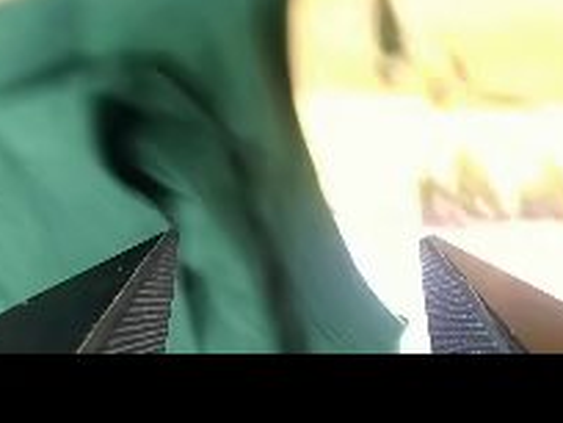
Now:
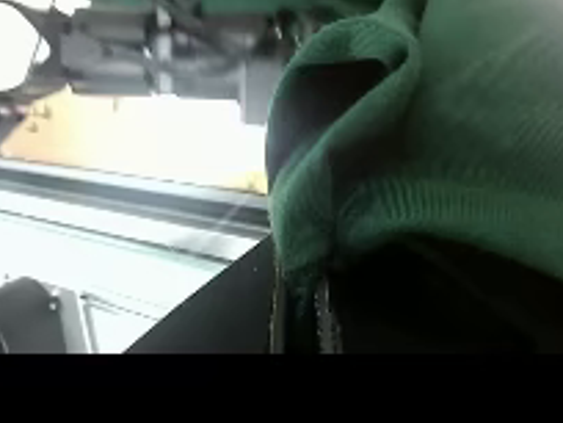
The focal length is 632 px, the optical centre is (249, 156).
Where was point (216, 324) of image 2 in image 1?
on the gripper
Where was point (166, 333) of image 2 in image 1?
on the gripper
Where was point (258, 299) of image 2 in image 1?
on the gripper
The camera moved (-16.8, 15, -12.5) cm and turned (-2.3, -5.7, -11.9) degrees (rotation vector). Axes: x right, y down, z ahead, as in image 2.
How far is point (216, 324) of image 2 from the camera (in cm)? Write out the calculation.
Same point in image 1: it moves with the camera, so can't triangulate
Depth ~ 10.7 cm
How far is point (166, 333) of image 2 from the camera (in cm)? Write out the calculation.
Same point in image 1: it moves with the camera, so can't triangulate
Depth ~ 10.4 cm
